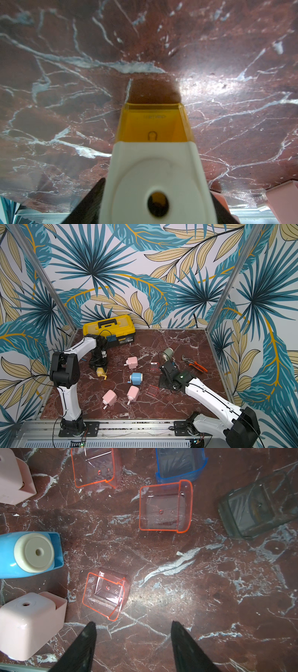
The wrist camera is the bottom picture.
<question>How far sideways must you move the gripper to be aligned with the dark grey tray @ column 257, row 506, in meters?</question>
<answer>Right: 0.153 meters</answer>
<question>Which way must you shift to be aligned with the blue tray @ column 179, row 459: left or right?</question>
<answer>Right</answer>
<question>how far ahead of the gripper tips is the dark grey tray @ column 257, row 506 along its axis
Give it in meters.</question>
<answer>0.106 meters</answer>
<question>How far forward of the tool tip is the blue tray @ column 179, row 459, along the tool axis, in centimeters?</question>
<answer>14.5 centimeters</answer>
